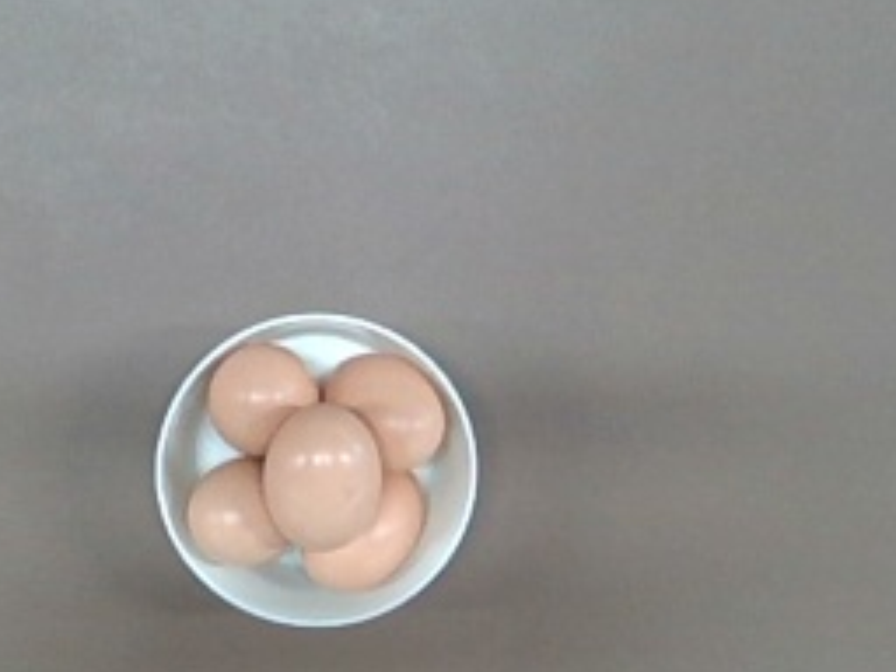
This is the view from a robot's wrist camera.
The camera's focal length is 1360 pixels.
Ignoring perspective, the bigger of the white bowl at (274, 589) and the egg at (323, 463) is the white bowl.
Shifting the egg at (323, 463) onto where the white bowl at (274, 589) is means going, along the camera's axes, 1.8 centimetres left, 5.0 centimetres down and 4.2 centimetres forward.
